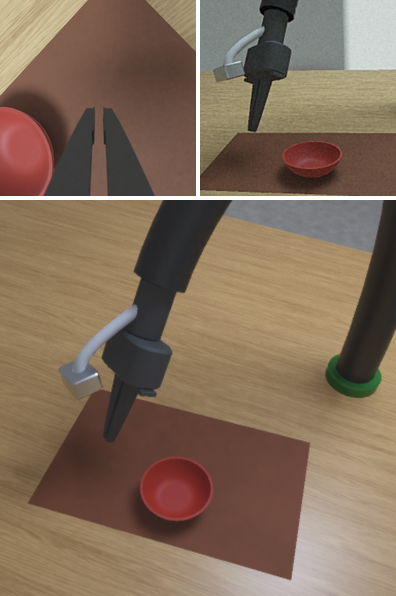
Distance from camera: which is greater, the bowl @ (23,155) or point (123,8)? -> the bowl @ (23,155)
How far off is point (145,113) from whoever took this picture? Use millimeters. -> Its depth is about 138 millimetres.
80 millimetres — is point (193,145) closer than that to the camera? Reply YES or NO. -> NO.
Distance of point (133,55) from the lens? Use millimeters. -> I'd estimate 137 millimetres.
Estimate depth: point (8,86). Use millimeters. -> Approximately 173 millimetres.
